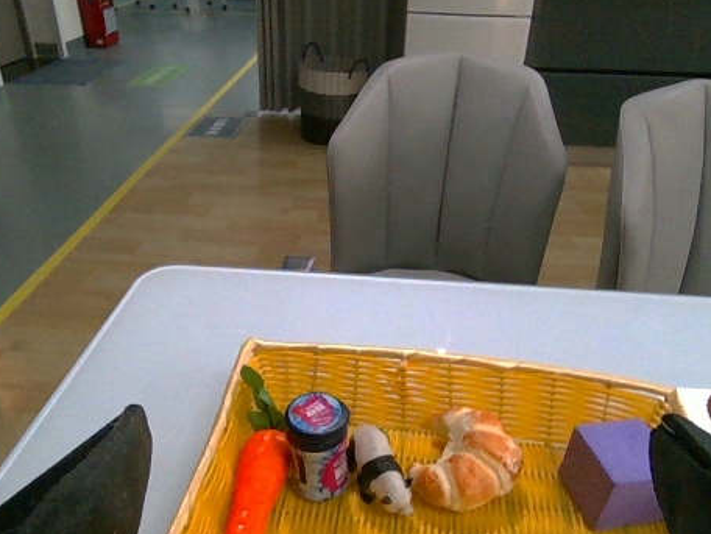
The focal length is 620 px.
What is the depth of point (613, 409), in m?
0.549
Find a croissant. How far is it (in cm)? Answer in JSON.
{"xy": [470, 462], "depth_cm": 47.9}
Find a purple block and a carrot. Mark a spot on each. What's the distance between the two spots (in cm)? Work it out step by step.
Purple block: pixel (610, 472), depth ≈ 45.0 cm
Carrot: pixel (251, 520), depth ≈ 45.1 cm
Difference in the image plane ≈ 26.3 cm
Depth difference = 45.1 - 45.0 = 0.1 cm
Straight-line distance = √(difference in the image plane² + depth difference²) = √(26.3² + 0.1²) = 26.3 cm
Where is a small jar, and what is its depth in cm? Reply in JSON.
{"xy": [318, 445], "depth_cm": 45.5}
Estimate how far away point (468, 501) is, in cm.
46.9
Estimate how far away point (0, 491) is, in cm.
52.1
